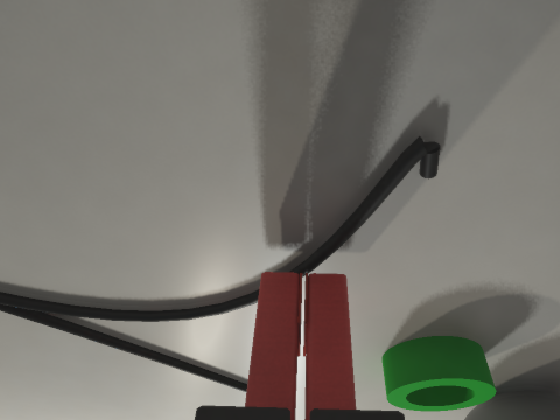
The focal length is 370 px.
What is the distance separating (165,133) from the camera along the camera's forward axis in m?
0.092

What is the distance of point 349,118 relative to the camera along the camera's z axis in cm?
8.5

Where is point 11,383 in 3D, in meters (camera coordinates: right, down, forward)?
(-0.168, 0.109, 0.243)

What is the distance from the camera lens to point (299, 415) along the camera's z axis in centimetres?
27.5

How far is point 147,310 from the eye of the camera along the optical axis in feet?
0.530

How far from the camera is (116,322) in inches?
6.75

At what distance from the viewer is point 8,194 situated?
112mm

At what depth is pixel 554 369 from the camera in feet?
0.620

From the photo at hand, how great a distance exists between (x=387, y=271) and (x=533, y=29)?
0.279 feet

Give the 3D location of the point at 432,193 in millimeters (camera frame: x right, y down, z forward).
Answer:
(43, -5, 101)

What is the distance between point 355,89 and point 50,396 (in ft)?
0.959

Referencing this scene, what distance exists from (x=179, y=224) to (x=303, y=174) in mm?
45

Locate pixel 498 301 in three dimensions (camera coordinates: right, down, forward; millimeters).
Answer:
(88, 37, 141)

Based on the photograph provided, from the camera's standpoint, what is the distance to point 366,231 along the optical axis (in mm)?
115

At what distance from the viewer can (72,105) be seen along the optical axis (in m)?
0.088
